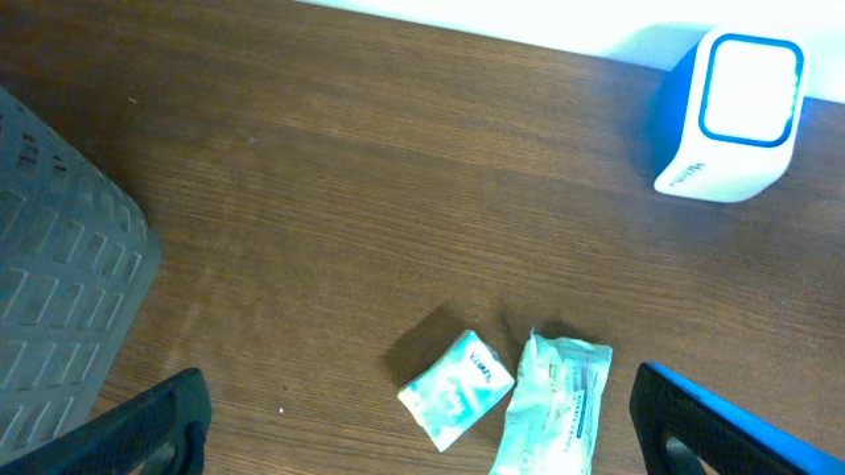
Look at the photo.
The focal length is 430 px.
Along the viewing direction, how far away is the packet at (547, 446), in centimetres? roughly 30.0 centimetres
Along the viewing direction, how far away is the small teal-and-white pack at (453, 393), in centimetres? roughly 31.6 centimetres
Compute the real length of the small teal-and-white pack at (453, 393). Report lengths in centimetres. roughly 7.7 centimetres
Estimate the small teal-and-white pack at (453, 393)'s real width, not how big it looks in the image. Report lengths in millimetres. roughly 51 millimetres
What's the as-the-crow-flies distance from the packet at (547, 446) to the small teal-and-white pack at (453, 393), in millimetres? roughly 74 millimetres
